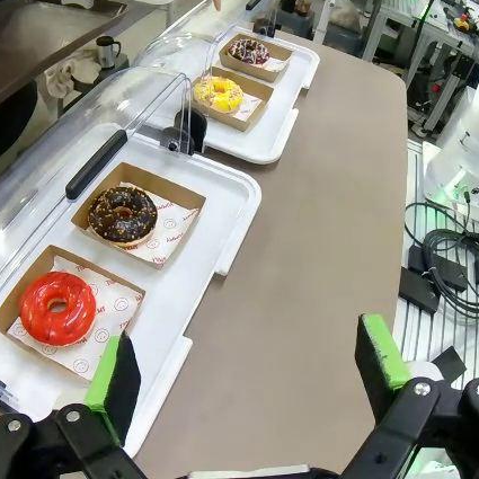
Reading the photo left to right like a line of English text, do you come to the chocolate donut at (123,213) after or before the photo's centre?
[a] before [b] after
a
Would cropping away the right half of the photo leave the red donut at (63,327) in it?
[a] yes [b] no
a
